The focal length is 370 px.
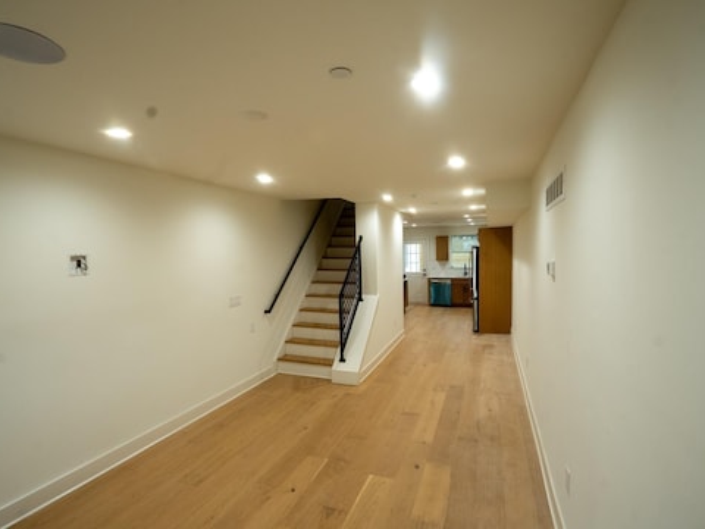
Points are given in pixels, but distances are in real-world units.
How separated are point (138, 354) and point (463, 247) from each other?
969 cm

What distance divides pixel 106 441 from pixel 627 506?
3279 mm

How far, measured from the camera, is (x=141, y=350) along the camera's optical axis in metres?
3.12

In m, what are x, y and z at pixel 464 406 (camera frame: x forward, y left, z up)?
(3.91, -1.18, -1.50)

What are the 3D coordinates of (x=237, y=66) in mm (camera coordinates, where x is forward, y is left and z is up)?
(1447, 461, 785)

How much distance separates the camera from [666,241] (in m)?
0.90

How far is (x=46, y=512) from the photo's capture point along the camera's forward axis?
232 centimetres

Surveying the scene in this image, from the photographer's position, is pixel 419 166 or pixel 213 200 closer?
pixel 419 166

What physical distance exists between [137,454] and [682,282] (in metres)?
3.68

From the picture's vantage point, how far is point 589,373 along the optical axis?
155cm

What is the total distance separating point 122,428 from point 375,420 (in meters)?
2.20

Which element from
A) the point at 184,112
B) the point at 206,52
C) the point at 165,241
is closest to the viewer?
the point at 206,52

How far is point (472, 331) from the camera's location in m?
7.42

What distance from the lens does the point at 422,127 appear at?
2.19 m

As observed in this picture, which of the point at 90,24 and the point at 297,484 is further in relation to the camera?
the point at 297,484

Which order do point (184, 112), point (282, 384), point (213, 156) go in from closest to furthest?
point (184, 112) < point (213, 156) < point (282, 384)

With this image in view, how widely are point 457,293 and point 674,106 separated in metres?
9.99

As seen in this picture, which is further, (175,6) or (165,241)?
(165,241)

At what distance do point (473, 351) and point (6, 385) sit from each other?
220 inches

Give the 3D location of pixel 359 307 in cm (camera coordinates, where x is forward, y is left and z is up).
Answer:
(535, -9, -63)

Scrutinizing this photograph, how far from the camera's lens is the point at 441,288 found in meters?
10.6

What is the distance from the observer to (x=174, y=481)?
2662 millimetres

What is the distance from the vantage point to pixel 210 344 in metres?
3.92
